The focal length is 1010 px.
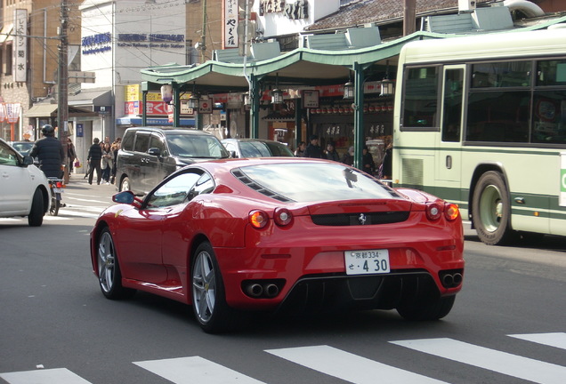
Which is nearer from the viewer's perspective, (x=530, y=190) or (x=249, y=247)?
(x=249, y=247)

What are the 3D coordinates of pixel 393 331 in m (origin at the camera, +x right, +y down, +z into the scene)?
(0.86, 1.08, 7.79)

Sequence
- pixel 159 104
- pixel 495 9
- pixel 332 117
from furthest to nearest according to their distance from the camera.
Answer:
1. pixel 159 104
2. pixel 332 117
3. pixel 495 9

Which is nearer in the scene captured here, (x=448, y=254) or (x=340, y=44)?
(x=448, y=254)

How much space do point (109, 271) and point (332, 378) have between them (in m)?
4.09

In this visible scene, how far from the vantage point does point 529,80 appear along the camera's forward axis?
14.8 m

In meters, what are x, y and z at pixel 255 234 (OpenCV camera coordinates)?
(-0.19, 0.30, 7.22)

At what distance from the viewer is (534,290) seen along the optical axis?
10.4m

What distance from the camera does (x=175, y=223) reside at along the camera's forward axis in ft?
27.0

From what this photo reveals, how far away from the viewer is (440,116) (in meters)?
16.5

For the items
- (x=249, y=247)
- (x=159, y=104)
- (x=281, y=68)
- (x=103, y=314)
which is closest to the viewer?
(x=249, y=247)

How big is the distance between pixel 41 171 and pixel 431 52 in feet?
25.3

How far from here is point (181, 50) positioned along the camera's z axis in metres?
56.5

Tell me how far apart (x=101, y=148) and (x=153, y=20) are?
15.0 m

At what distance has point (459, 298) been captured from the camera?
965 centimetres

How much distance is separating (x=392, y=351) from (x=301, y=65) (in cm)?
2316

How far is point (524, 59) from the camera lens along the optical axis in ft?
48.9

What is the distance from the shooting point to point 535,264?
12.8m

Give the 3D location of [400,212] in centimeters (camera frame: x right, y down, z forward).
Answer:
(88, 15, 760)

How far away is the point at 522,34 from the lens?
15.0 meters

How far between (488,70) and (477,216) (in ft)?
7.46

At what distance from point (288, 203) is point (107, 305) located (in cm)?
268

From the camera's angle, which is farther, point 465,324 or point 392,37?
point 392,37
